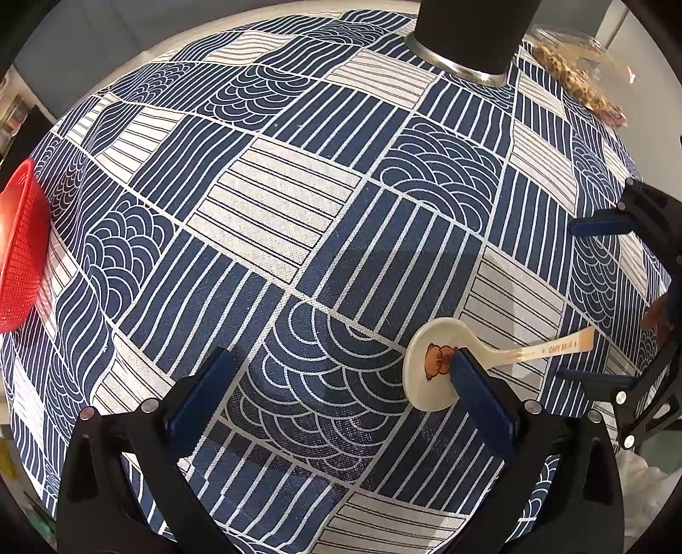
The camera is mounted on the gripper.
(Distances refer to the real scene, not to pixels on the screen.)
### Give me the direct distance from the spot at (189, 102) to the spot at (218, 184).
approx. 4.2 in

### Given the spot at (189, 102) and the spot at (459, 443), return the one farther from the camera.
the spot at (189, 102)

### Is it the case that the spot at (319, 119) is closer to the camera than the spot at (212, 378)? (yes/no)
no

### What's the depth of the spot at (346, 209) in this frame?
approx. 5.2 in

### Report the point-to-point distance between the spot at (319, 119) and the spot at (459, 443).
approx. 8.1 in

